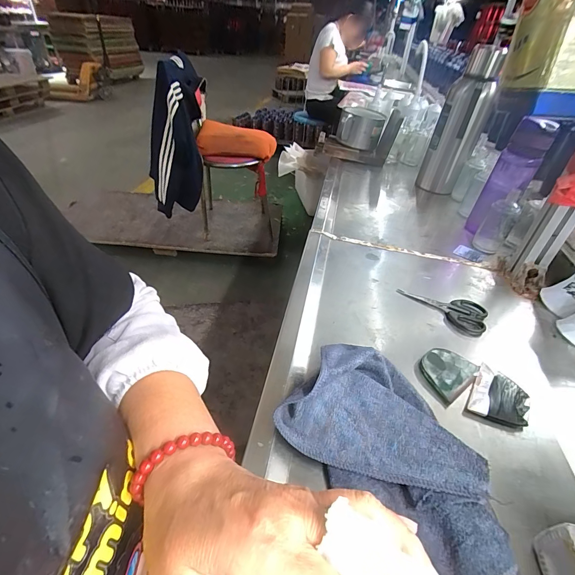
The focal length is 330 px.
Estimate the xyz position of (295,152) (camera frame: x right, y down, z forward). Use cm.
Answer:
(5.0, -83.7, 207.6)

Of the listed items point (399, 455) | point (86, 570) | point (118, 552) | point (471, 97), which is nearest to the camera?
point (86, 570)

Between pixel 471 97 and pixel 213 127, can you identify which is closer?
pixel 471 97

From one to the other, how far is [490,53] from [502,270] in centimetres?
51.8

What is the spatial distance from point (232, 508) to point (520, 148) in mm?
801

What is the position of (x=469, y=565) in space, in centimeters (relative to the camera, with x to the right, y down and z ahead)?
(13.0, 19.9, 24.0)

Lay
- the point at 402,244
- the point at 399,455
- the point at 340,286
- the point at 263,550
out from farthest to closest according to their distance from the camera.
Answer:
the point at 402,244 → the point at 340,286 → the point at 399,455 → the point at 263,550

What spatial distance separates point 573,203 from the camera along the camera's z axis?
53.3 cm

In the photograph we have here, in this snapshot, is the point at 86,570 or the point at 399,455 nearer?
the point at 86,570

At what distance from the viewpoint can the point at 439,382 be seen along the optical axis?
0.403 metres

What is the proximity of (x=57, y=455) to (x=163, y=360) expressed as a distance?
0.114 metres

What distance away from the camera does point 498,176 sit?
0.716 m

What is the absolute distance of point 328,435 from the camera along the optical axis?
32.0 centimetres

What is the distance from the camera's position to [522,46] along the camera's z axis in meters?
0.454

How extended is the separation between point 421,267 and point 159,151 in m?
1.220

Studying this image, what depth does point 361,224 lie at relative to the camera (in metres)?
0.750

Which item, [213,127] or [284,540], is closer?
[284,540]

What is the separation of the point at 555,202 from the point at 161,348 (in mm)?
625

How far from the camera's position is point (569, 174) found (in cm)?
51.7

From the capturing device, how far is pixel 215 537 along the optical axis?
14.2cm

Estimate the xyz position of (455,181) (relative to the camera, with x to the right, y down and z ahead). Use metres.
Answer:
(0.452, -0.286, 0.897)

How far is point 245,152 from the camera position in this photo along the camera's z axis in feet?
4.965

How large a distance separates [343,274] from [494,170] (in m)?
0.432
